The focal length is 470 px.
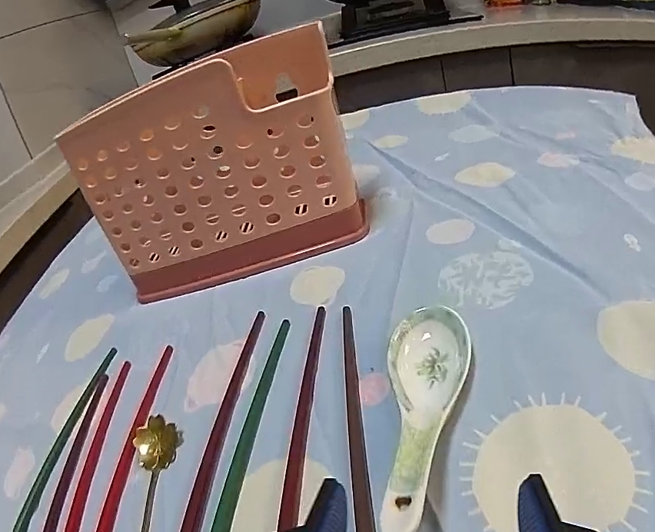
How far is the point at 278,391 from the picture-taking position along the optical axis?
22.7 cm

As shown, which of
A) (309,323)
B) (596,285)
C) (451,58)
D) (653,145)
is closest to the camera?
(596,285)

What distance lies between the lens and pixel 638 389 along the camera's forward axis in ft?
0.527

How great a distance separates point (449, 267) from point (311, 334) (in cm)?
8.6

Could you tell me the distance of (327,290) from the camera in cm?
28.3

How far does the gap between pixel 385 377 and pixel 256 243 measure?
0.151 m

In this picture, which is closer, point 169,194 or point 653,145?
point 169,194

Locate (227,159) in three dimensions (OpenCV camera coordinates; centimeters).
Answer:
(-6.4, -6.8, 29.2)

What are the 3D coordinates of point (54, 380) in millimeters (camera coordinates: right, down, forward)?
(-212, 71, 314)

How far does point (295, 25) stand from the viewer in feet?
4.135

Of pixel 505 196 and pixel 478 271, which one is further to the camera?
pixel 505 196

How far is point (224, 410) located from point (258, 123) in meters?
0.165

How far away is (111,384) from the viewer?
28.2cm

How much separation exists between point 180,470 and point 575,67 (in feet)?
2.823

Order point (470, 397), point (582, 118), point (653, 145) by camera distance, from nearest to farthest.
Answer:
point (470, 397)
point (653, 145)
point (582, 118)

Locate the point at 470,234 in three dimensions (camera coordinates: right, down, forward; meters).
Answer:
(0.087, -0.021, 0.288)

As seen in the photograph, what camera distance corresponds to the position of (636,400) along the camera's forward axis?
15.7 centimetres

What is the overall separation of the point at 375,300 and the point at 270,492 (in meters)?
0.120

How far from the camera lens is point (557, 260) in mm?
241

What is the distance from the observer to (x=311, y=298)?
282 mm

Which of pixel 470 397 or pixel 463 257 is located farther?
pixel 463 257

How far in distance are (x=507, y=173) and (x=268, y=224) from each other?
0.600ft

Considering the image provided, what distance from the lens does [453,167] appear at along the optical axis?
14.83 inches
